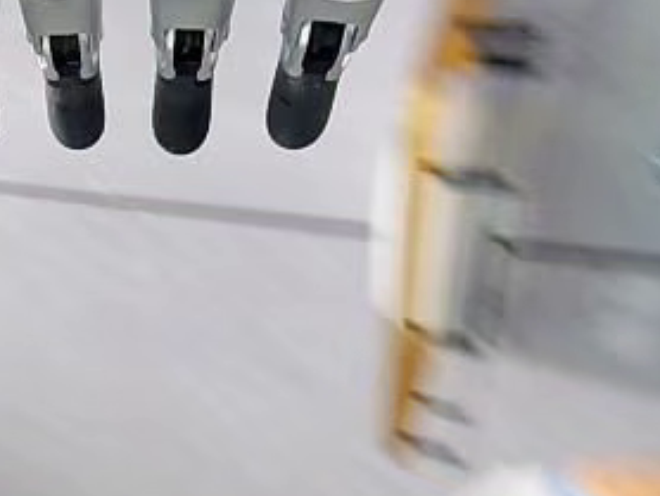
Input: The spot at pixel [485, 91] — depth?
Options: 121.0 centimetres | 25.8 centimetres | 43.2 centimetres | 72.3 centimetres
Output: 43.2 centimetres
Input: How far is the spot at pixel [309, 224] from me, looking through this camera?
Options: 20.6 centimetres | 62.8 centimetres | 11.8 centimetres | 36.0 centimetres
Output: 62.8 centimetres
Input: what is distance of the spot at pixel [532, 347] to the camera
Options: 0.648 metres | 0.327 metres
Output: 0.648 metres
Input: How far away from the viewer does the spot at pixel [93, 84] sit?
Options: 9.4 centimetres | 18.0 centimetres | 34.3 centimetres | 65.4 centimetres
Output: 18.0 centimetres
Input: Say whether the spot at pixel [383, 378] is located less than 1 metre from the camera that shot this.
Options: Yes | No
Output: Yes
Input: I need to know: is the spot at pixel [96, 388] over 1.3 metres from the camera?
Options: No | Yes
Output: No
